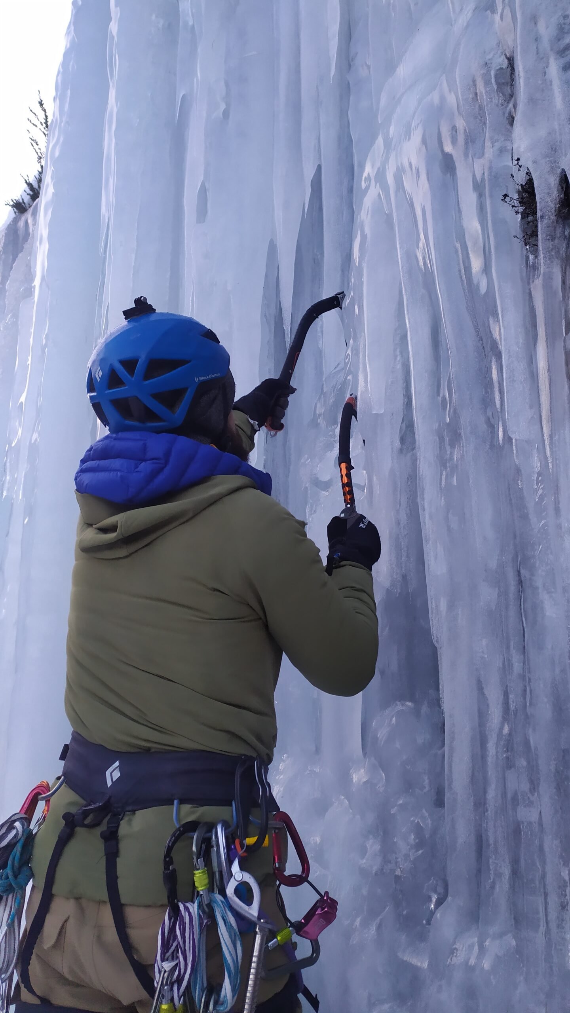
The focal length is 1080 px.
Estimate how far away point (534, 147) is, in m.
2.080
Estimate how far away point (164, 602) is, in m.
1.543
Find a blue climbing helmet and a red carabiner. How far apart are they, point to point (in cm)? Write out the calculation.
Blue climbing helmet: pixel (156, 371), depth ≈ 167.1 cm
Red carabiner: pixel (279, 854), depth ≈ 159.6 cm
Gap in the image plane ≈ 75.1 cm
Depth gap = 167.1 − 159.6 = 7.5 cm
Straight-line distance = √(gap in the image plane² + depth gap²) = √(75.1² + 7.5²) = 75.5 cm
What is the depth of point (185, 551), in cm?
153.3
